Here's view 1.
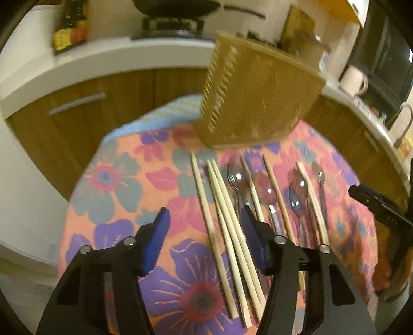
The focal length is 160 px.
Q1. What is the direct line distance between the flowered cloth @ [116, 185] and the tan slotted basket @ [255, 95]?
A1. 7.4 in

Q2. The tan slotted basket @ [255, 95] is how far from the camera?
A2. 6.3 in

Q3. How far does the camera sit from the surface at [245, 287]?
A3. 4.8 in

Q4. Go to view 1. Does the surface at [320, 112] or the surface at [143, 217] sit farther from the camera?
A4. the surface at [320, 112]

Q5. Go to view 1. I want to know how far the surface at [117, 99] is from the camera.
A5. 10.7 in

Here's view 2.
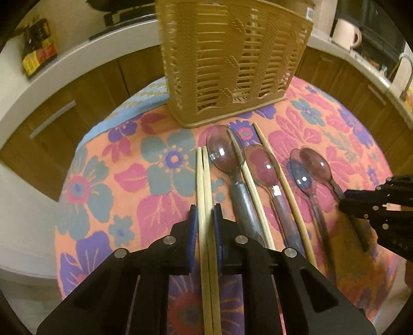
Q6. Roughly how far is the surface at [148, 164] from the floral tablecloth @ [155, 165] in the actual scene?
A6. 0.3 in

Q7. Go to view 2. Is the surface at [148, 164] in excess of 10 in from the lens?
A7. nope

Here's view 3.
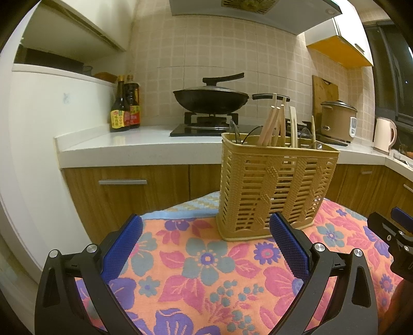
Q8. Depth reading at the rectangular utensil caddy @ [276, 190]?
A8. 7.5 in

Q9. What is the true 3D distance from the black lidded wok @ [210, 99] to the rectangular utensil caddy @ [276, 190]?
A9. 16.9 in

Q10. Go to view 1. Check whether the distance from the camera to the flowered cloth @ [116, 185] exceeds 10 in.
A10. nope

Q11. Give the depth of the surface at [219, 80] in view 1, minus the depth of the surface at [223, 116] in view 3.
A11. -19.7 in

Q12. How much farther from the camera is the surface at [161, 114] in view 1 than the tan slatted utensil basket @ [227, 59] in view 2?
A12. 5.1 in

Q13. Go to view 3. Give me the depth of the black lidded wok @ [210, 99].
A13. 20.2 in

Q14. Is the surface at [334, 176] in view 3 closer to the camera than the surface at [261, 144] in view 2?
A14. nope

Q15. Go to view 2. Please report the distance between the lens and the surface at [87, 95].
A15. 8.5 in

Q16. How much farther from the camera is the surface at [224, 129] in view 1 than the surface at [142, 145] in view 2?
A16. 1.4 in

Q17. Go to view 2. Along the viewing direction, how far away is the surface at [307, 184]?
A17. 5.7 in

